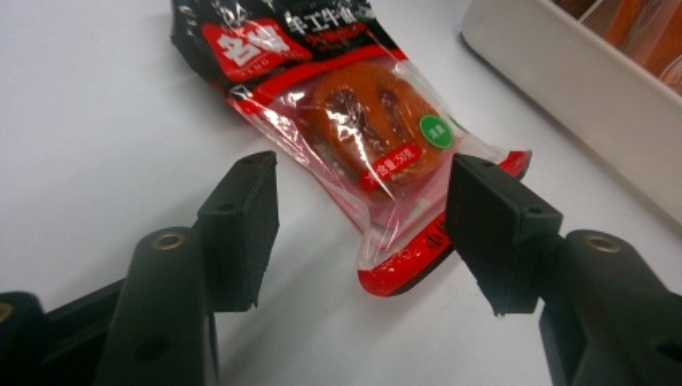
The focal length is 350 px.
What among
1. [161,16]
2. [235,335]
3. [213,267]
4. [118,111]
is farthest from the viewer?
[161,16]

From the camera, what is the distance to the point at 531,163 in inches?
7.64

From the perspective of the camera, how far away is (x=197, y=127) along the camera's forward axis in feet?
0.436

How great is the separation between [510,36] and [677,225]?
0.152m

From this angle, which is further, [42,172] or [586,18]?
[586,18]

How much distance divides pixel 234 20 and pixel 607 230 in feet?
0.706

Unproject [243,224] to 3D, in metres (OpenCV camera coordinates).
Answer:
(-0.021, 0.007, 0.076)

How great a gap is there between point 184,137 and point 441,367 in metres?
0.123

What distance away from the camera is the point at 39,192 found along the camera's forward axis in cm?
10.4

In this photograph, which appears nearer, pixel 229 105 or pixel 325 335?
pixel 325 335

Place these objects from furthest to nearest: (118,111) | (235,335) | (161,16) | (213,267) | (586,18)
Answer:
(586,18) > (161,16) > (118,111) > (235,335) > (213,267)

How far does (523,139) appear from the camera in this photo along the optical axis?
0.203 m

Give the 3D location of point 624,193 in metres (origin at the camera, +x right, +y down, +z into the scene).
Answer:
(0.172, 0.000, 0.210)

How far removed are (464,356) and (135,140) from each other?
13.9 cm

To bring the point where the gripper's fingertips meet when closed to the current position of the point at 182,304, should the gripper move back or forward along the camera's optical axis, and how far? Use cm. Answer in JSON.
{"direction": "back", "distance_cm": 4.9}

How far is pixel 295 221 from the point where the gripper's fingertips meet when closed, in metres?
0.033

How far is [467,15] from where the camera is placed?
0.220 m

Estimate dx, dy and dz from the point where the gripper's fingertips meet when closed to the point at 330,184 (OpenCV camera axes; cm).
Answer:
(-0.9, 0.1, 1.9)

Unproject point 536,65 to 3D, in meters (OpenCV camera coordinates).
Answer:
(0.114, -0.075, 0.203)

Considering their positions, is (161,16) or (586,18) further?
(586,18)

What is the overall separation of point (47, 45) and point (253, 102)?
0.079m

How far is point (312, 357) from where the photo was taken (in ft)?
0.349

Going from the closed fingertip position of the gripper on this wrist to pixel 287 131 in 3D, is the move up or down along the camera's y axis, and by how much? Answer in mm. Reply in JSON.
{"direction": "up", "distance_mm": 19}

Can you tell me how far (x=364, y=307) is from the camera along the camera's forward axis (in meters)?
0.120

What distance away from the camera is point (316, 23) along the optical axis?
17.1 centimetres

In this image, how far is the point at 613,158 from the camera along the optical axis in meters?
0.202

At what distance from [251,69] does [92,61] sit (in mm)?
59
